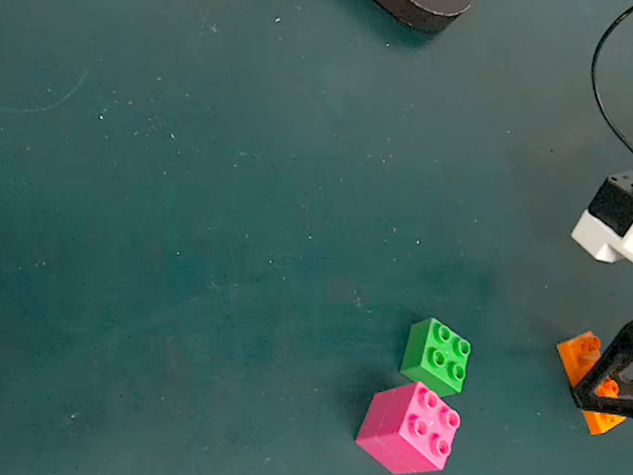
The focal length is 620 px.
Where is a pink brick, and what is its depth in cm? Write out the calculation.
Position in the image: (411, 424)
Opposite edges: (392, 471), (427, 388)
Span in the image = sqrt((427 - 392)^2 + (471 - 388)^2) = 90 px
True span ≈ 4.8 cm
Distance from the camera = focal length * true span / span in the image = 620 * 4.8 / 90 = 33.1 cm
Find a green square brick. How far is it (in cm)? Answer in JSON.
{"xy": [436, 355], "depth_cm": 35.6}
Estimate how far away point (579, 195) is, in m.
0.499
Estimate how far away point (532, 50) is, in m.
0.525
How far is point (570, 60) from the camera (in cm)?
55.0
